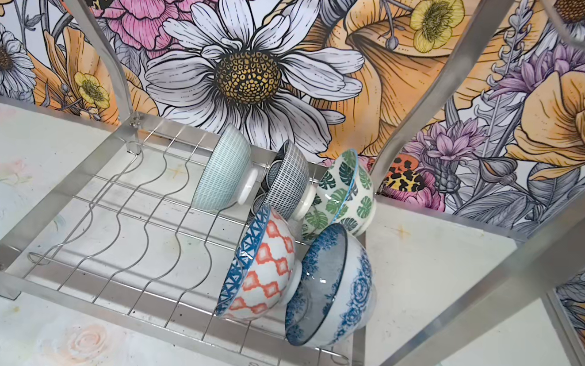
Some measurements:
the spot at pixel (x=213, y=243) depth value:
15.4in
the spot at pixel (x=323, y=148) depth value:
21.1in
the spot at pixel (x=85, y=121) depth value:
21.1in
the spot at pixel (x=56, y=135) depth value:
18.7in
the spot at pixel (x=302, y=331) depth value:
11.5in
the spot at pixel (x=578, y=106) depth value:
17.9in
